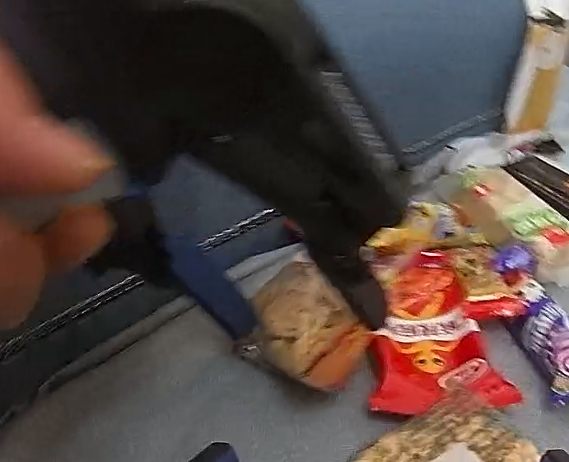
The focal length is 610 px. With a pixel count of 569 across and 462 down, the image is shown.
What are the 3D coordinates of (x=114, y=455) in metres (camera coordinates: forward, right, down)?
(0.235, -0.073, 0.089)

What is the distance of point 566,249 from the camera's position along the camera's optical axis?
0.329 metres

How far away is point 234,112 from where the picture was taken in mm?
153

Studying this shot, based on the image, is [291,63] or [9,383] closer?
[291,63]

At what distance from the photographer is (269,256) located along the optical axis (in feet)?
1.162

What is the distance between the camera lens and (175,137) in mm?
165

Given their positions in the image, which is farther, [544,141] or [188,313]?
[544,141]

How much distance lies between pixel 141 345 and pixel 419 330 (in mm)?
137

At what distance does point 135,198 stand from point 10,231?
101 mm

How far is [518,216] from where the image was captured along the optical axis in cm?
35.4

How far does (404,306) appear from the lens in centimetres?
31.1

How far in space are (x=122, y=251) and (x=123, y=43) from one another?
0.101 meters

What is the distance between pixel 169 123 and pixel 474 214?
273mm

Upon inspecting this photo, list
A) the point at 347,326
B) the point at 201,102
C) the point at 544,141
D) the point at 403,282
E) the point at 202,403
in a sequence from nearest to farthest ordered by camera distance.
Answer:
1. the point at 201,102
2. the point at 347,326
3. the point at 202,403
4. the point at 403,282
5. the point at 544,141

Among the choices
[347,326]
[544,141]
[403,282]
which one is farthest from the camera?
[544,141]

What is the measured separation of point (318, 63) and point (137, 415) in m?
0.176

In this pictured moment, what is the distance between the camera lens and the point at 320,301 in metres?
0.240

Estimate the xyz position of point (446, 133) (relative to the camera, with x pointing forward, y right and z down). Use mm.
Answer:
(463, 123, -78)

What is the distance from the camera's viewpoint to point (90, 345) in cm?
28.3

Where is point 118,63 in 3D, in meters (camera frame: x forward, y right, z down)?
(0.139, -0.040, -0.040)

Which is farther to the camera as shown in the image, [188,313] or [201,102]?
[188,313]

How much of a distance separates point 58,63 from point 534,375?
24.5 centimetres

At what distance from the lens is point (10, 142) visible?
10.3 centimetres
